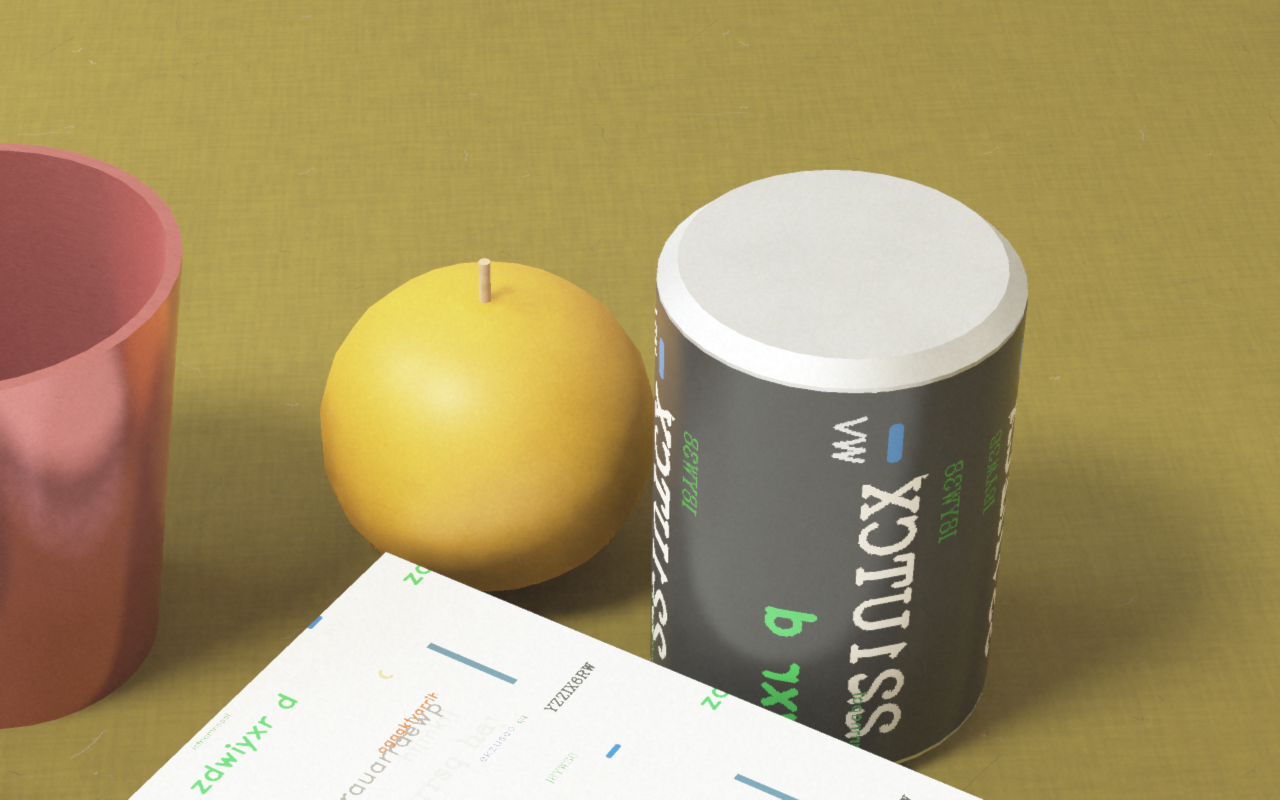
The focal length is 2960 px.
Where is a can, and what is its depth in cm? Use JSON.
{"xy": [834, 452], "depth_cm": 57.0}
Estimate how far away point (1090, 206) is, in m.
0.80
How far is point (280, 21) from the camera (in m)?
0.88
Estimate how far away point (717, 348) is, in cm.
56.9
